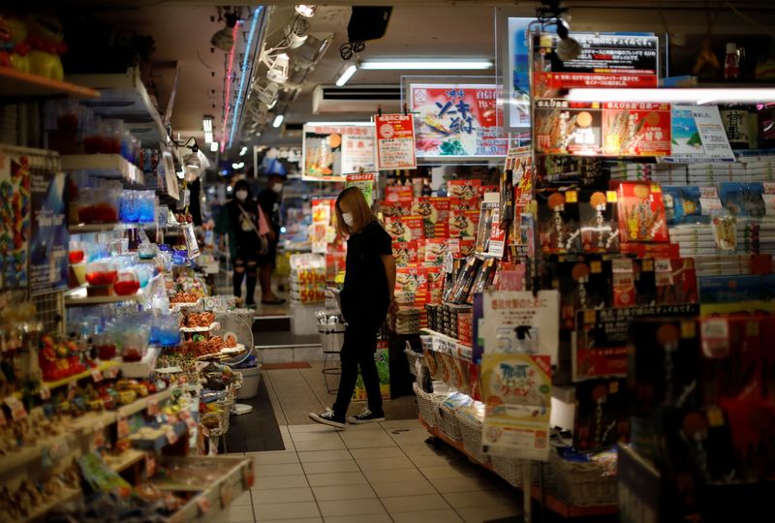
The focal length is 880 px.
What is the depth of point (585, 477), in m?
4.680
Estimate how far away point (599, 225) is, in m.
5.027
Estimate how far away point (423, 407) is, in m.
6.789
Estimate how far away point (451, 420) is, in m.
6.270
